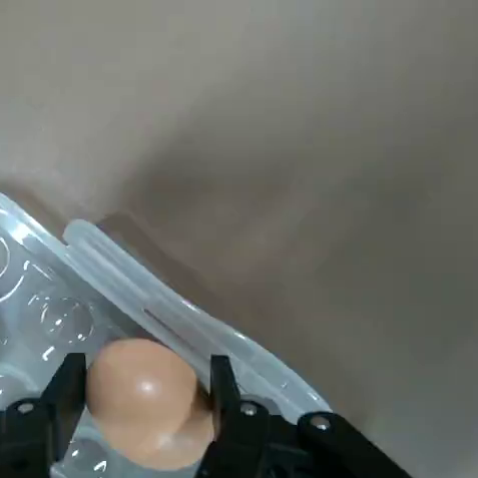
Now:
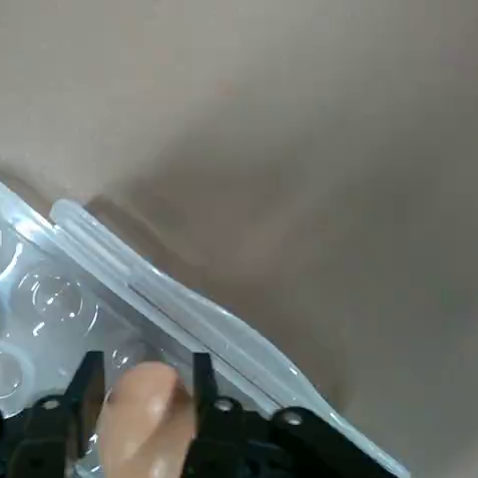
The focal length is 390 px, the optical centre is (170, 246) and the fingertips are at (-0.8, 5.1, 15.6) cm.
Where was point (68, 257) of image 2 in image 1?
[79, 277]
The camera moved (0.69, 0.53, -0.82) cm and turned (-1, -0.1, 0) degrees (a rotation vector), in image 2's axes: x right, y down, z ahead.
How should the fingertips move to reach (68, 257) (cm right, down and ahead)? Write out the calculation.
Match in image 1: (79, 277)
Lens distortion: small
Without the rotation = (79, 277) rotated by (1, 0.1, 0) degrees = (80, 270)
Disparity in y = 270 - 257 = 13 px
Pixels from centre = 270 - 246 = 24 px
Depth = (focal length × move down - pixels from centre × move ahead) / disparity = (390 × 0.53 - 24 × (-0.82)) / 13 = (206.7 - (-19.68)) / 13 = 226.38 / 13 = 17.4 cm
Right of the camera = (x - centre x) × depth / focal length = (68 - 170) × 17.4 / 390 = -4.6 cm
Down from the camera = (y - centre y) × depth / focal length = (257 - 246) × 17.4 / 390 = 0.5 cm
Offset = (right, down, depth) - fingertips = (-4.6, 0.5, 17.4) - (-0.8, 5.1, 15.6) = (-3.8, -4.6, 1.8) cm
Between the fingers? no
